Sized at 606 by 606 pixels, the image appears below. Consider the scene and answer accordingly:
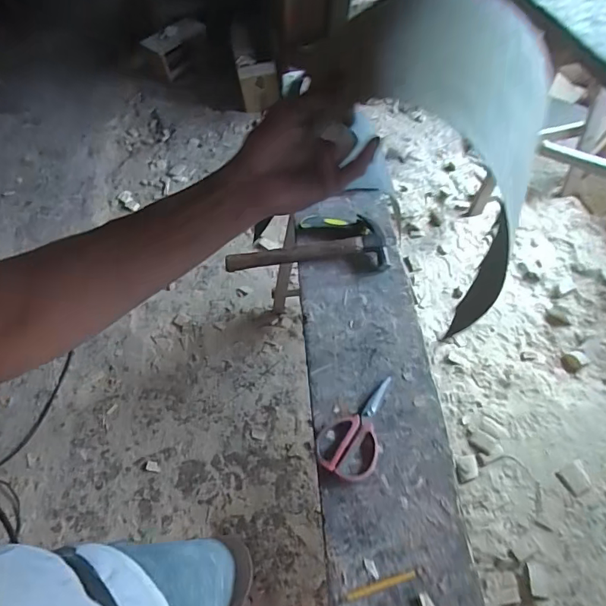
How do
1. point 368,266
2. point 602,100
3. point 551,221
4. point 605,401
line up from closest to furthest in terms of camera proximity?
point 368,266, point 605,401, point 602,100, point 551,221

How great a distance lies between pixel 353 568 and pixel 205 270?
1.439 metres

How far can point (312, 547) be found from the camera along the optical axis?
4.122 feet

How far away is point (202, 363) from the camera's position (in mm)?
1610

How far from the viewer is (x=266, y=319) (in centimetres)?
168.6

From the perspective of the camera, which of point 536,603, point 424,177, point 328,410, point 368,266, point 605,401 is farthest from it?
point 424,177

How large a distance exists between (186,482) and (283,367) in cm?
47.0

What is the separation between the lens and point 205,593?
580mm

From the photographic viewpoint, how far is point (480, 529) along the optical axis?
1250mm

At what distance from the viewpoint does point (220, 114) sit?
7.974 feet

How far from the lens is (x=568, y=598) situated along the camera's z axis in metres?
1.133

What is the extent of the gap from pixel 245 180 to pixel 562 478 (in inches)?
51.42

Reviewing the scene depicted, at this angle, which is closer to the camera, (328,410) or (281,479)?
(328,410)

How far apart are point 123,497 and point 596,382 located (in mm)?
1506

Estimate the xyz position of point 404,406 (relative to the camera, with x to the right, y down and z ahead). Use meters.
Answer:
(0.171, 0.173, 0.774)

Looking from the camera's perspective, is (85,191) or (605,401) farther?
(85,191)

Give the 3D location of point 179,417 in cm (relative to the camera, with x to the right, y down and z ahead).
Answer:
(-40.4, 37.3, 150.7)

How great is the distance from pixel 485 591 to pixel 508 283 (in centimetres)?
104.4

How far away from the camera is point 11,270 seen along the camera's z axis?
15.45 inches

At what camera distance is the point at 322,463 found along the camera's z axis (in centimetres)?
71.6

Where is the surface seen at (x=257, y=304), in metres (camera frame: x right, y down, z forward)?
(-0.173, 0.006, 1.757)

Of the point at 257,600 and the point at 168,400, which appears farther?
the point at 168,400

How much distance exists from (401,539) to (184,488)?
2.917 feet
